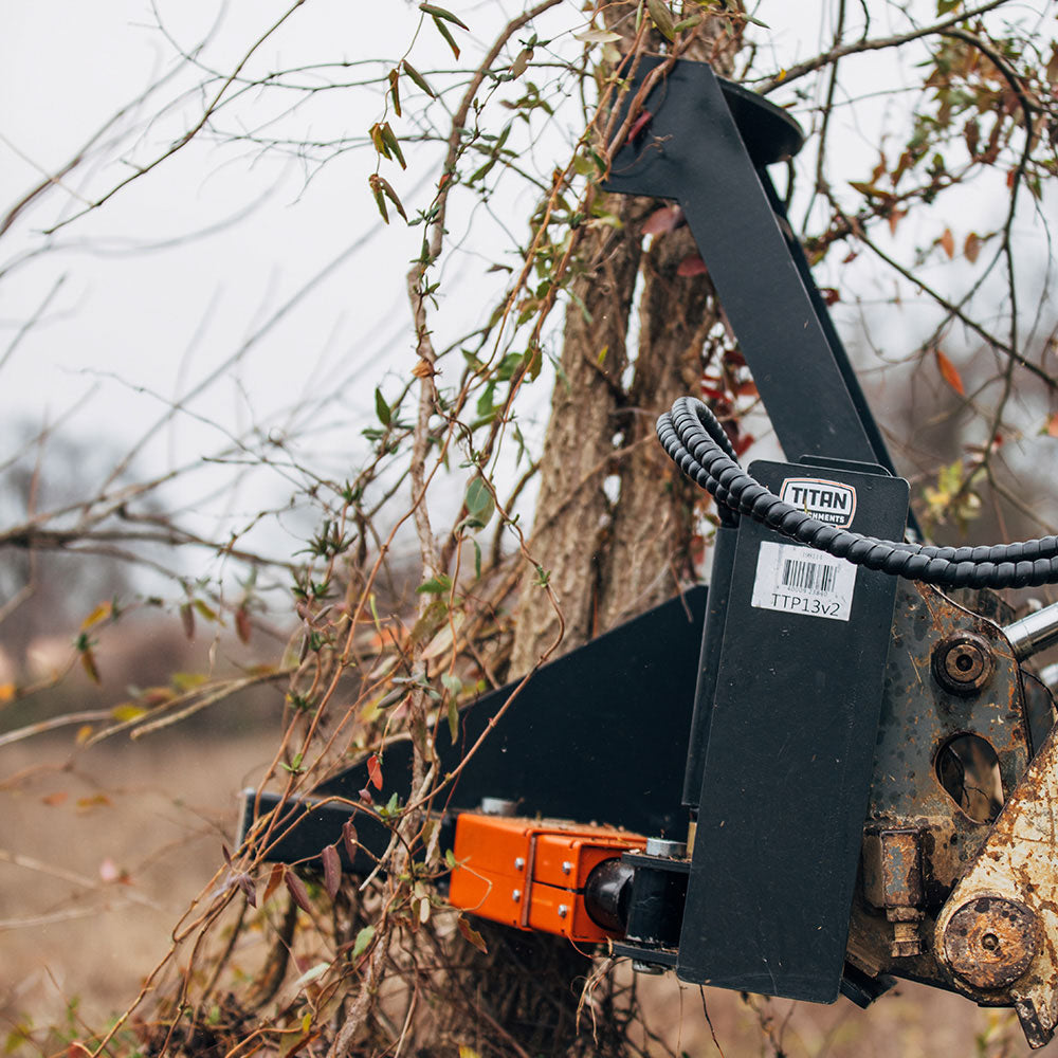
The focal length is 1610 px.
Quick one: depth of the titan logo @ (821, 499)?
(A) 1.6 metres (B) 1.0 metres (C) 2.6 metres
=> A
I need to know which is nearer the camera, the spot at pixel (788, 745) or the spot at pixel (571, 729).
(A) the spot at pixel (788, 745) (B) the spot at pixel (571, 729)
=> A
How do the white barcode sticker @ (803, 582) and the spot at pixel (571, 719) compare, which is closer to the camera?
(A) the white barcode sticker @ (803, 582) (B) the spot at pixel (571, 719)
=> A
What's the camera depth reading for the spot at pixel (831, 383)?
(A) 1.8 metres (B) 1.0 metres
=> A
Could you work out the distance between the spot at pixel (831, 383) and the titan logo @ (821, 499)?
(A) 0.1 metres (B) 0.2 metres
=> B
